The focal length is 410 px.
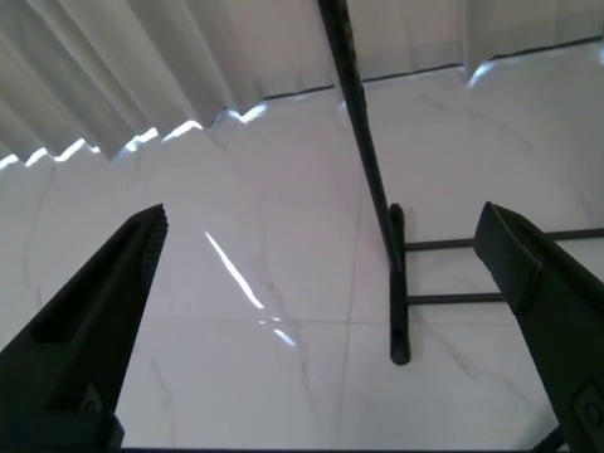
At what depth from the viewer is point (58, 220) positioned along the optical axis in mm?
1468

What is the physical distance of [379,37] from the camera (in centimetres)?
129.0

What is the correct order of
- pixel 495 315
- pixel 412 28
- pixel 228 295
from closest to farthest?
pixel 495 315
pixel 228 295
pixel 412 28

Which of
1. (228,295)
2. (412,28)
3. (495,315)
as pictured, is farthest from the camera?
(412,28)

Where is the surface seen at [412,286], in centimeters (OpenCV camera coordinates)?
(24.6, 13.4, 92.4)

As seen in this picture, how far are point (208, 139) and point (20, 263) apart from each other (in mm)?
787

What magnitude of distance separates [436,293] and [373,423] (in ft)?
0.986

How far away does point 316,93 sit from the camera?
4.751 feet

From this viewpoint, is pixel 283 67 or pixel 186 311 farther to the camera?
pixel 283 67

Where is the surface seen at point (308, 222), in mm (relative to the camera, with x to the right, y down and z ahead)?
(18, -12, 1125)

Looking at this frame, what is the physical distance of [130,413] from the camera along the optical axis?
3.061ft

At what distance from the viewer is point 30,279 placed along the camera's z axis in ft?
4.328

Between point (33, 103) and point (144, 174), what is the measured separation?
0.574 m

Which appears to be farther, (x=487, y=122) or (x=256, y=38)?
(x=256, y=38)

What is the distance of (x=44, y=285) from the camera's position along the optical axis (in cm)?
128.1

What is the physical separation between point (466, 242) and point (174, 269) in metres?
0.779

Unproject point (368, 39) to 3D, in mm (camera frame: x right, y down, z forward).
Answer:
(208, -593, 1301)

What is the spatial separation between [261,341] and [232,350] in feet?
0.240

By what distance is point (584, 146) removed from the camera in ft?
3.331

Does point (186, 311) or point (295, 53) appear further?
point (295, 53)

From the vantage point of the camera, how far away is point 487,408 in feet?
2.428

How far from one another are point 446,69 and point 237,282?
0.950 meters

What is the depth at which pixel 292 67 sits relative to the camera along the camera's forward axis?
4.600 ft
